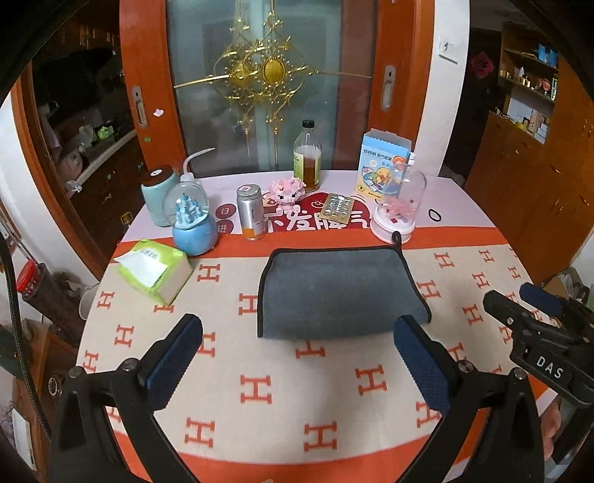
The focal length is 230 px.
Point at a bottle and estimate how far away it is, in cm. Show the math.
Pixel: (306, 148)
Opposite edges: (293, 155), (321, 155)
Span in the image = 321 - 293 = 28 px
Physical span ~ 7.1 cm
Distance = focal length * physical span / span in the image = 230 * 7.1 / 28 = 58.3 cm
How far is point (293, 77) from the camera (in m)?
0.522
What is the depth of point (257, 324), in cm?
36.1
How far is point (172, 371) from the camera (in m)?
0.076
